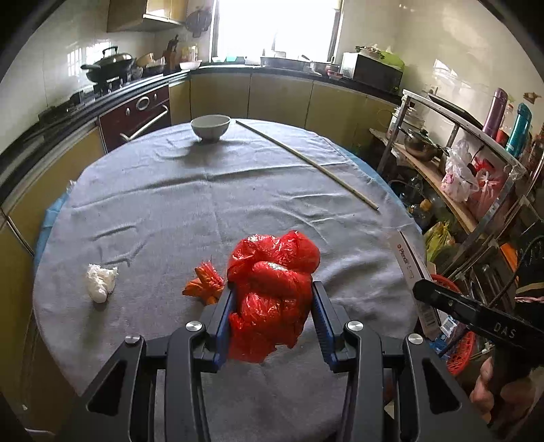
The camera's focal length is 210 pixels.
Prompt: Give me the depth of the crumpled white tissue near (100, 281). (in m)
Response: ~0.204 meters.

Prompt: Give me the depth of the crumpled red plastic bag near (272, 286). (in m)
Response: ~0.103 meters.

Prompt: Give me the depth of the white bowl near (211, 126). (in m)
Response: ~0.483 meters.

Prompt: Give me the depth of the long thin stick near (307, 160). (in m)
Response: ~0.503 meters.

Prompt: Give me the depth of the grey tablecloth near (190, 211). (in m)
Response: ~0.343 meters.

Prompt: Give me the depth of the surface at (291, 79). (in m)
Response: ~1.120 meters.

